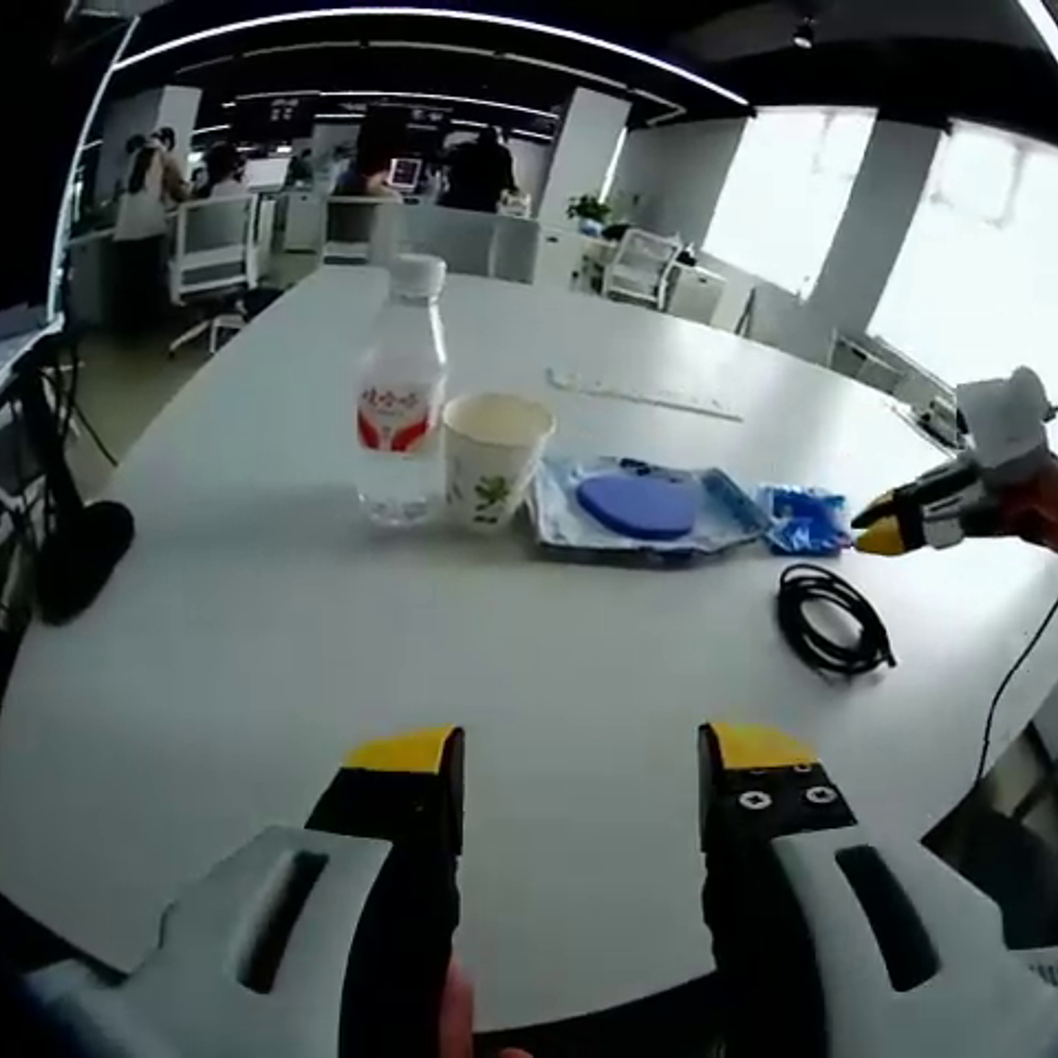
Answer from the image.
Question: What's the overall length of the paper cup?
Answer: 9.0 centimetres

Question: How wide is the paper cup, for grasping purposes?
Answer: 5.8 centimetres

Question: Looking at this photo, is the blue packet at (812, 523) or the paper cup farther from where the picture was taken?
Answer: The blue packet

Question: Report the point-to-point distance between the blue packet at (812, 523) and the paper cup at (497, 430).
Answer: 33.3 centimetres

